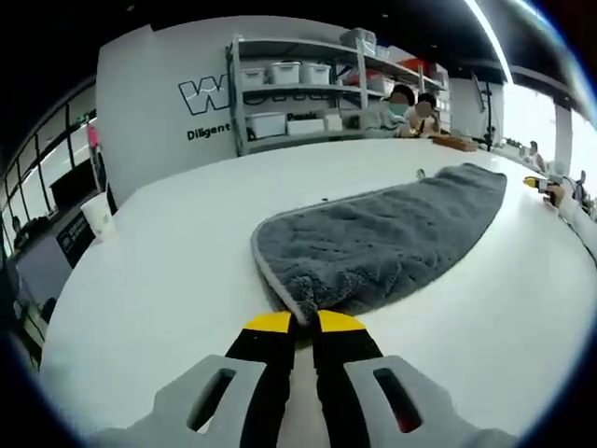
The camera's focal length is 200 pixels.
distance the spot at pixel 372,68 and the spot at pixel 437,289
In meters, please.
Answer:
roughly 3.68 m
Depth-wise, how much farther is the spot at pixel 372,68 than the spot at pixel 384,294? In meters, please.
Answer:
roughly 2.28 m
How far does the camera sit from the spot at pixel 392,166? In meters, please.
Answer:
roughly 0.47 m
